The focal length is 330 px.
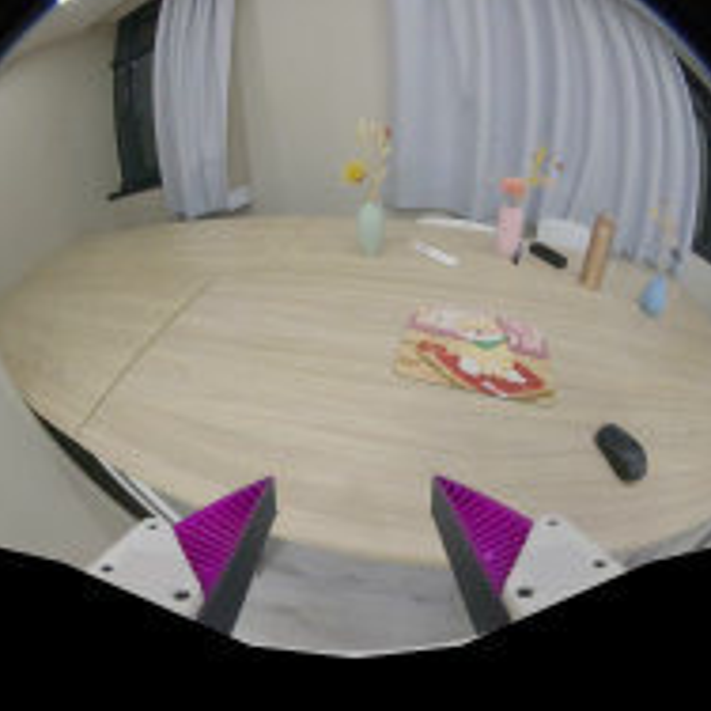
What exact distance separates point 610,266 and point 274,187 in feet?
4.906

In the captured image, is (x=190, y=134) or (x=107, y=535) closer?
(x=107, y=535)

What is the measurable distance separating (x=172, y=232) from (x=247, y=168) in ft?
1.758

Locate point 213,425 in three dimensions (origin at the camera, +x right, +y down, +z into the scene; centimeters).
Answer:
(-19.1, 9.4, 41.2)

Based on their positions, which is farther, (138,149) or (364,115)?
(138,149)

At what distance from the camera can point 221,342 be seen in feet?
1.797

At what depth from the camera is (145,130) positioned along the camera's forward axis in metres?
1.207

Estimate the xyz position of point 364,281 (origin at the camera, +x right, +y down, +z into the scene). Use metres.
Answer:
(0.020, -0.160, 0.707)

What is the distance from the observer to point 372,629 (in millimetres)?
750

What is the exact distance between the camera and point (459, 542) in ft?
0.335

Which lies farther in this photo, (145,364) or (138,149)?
(138,149)

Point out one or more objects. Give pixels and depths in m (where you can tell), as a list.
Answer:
- pale blue vase [659, 289]
- light wooden table [236, 334]: 0.565 m
- patterned mat [485, 357]: 0.511 m
- small black mouse [618, 448]: 0.331 m
- brown bottle [599, 251]: 0.647 m

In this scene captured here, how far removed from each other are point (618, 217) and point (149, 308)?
1821 millimetres

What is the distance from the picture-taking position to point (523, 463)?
1.183 ft

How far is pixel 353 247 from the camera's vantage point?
855 mm

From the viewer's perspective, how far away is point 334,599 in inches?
32.96

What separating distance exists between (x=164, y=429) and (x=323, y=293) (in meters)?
0.407

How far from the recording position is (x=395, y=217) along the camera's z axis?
4.745ft
